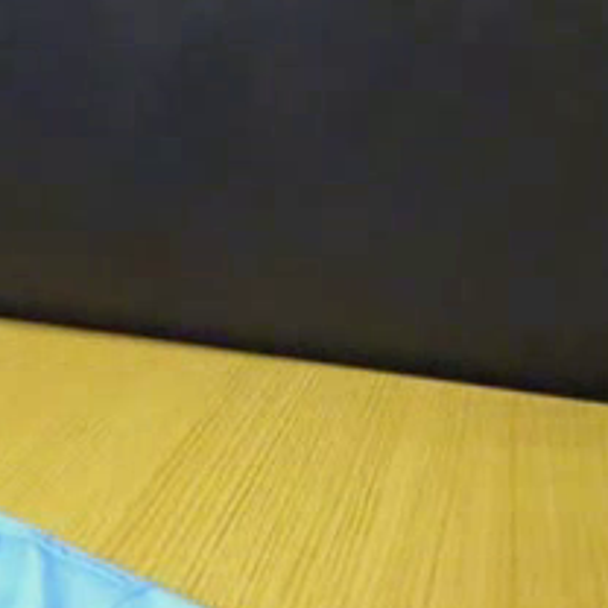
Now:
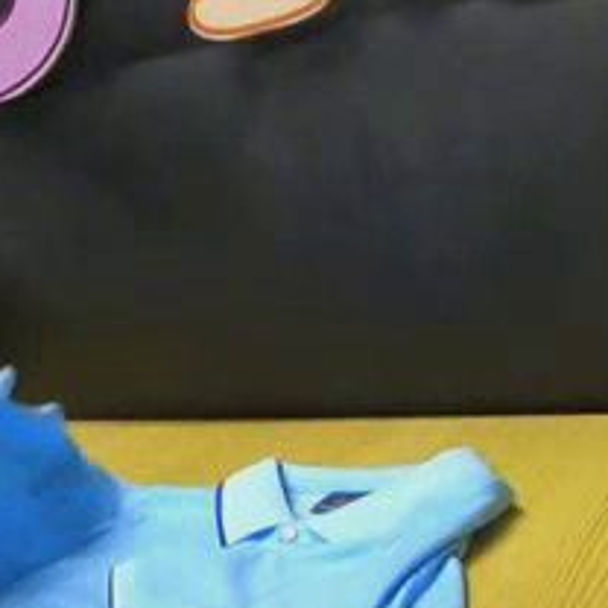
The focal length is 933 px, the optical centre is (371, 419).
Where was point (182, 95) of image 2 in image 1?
out of view
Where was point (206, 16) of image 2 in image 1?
out of view
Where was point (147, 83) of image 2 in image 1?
out of view
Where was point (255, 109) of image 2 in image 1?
out of view
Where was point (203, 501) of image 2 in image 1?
out of view
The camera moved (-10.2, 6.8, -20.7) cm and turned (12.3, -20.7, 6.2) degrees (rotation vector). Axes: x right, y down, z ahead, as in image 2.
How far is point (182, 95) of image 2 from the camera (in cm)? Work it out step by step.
In image 1: out of view, so can't triangulate
Estimated depth ≈ 67.2 cm
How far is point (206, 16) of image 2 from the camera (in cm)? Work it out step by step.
In image 1: out of view, so can't triangulate
Estimated depth ≈ 64.1 cm
